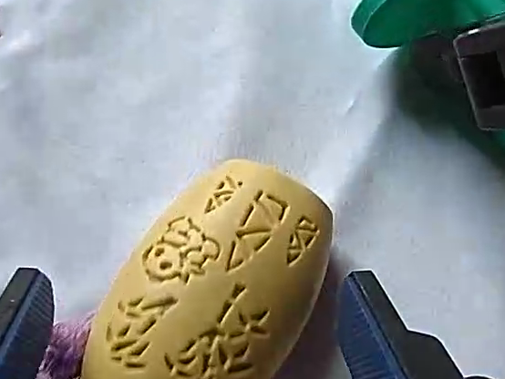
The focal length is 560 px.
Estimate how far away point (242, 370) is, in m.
0.108
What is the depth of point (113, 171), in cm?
16.0
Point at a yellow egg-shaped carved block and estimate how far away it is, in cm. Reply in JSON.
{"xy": [209, 304], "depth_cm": 11.2}
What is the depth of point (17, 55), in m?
0.185
